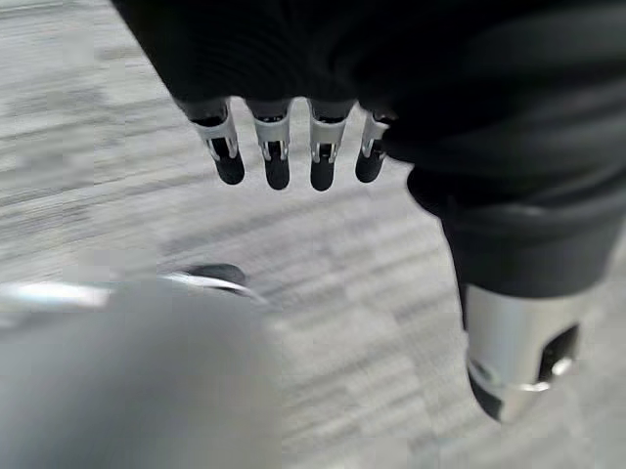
What is the direct line distance between point (475,386) and point (512,311) in cm? 3.4 cm.
Point (512,311) vs point (103,162): is the first one nearer the camera? (Y/N) Y.
How much distance lies between point (165,54) and point (330,194), point to point in cm? 59.6 cm.
Depth of point (475,386) from the viewer in cm? 8.7 cm.
